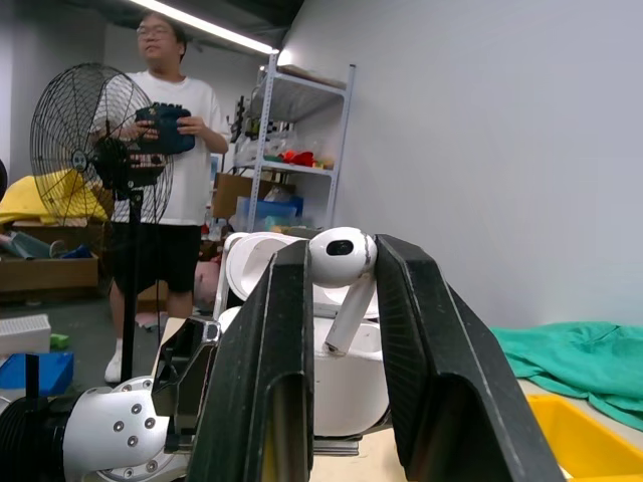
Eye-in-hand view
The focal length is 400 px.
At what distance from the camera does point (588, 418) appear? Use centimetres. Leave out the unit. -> 40.1
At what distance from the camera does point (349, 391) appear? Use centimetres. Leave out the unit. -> 11.7
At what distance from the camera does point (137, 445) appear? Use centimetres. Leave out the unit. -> 21.9
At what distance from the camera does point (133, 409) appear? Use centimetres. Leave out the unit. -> 23.0
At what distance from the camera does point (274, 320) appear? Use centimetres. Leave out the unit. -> 6.5
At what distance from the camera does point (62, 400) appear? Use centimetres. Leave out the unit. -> 23.6
